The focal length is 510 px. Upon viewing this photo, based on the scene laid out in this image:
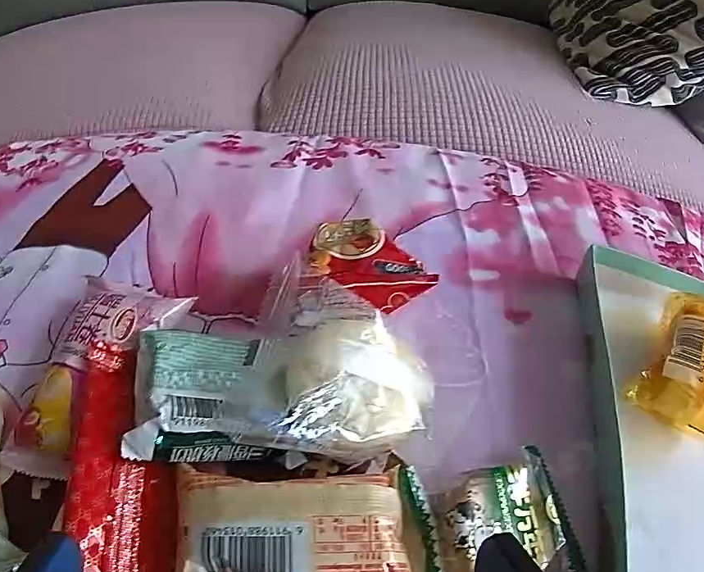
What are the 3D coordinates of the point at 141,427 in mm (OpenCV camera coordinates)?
(-76, 50, 165)

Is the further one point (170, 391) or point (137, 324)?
point (137, 324)

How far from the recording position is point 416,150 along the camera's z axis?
15.97 inches

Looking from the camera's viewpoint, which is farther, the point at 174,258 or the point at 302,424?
the point at 174,258

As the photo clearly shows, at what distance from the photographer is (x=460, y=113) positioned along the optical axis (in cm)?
46.4

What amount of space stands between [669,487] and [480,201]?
22.8 centimetres

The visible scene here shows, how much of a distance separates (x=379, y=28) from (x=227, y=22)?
0.774ft

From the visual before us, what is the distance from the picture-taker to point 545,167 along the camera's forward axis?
42.5cm

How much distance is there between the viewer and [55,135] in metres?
0.44

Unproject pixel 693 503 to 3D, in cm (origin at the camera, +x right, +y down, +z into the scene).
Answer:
(18.6, 9.8, 20.2)

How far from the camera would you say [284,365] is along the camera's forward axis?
174 millimetres

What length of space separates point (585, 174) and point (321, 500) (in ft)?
1.31

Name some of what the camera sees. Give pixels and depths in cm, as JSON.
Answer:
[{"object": "beige packet", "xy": [295, 532], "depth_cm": 15.3}]

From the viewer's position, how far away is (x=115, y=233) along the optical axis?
0.29 m

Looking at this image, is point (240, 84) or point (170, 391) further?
point (240, 84)

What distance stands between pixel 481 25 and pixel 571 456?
0.69m

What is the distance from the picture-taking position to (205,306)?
0.26 m

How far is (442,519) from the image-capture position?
16.6 centimetres
